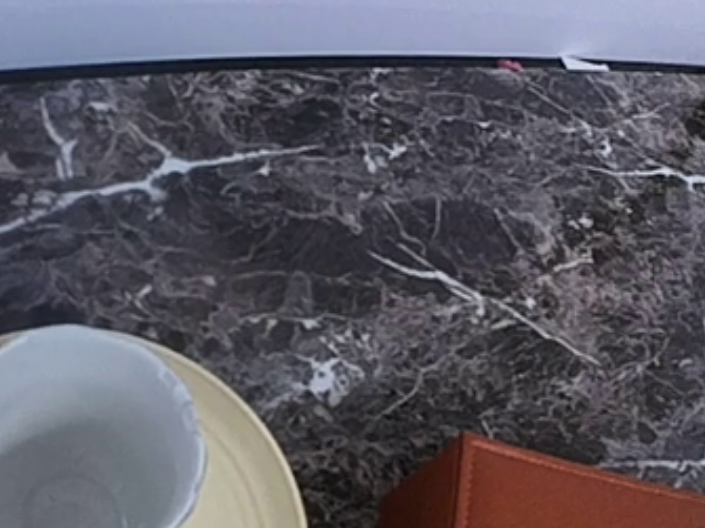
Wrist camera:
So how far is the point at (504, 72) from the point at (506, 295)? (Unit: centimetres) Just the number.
24.8
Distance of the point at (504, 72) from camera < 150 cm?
Yes
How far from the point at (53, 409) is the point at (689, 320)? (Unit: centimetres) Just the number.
45.9
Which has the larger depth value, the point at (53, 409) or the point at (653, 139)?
point at (653, 139)
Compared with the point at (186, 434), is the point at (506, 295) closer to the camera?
No
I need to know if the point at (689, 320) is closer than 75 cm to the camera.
Yes
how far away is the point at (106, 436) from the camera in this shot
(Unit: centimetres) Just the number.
25.5
